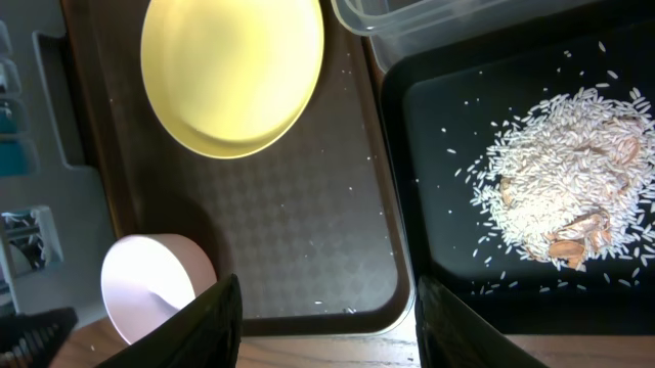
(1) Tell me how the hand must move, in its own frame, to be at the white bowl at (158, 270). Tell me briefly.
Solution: You'd move 18.0 cm left, 16.2 cm down and 21.1 cm forward.
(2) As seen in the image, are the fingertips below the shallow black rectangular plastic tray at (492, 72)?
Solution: Yes.
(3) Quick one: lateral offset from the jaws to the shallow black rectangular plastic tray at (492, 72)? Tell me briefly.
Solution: Just about 11.5 cm right.
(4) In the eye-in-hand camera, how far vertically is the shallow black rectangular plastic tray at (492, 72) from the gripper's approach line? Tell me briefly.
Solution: Target offset 4.6 cm up.
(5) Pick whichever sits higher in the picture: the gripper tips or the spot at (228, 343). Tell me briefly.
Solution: In the picture, the gripper tips appear higher than the spot at (228, 343).
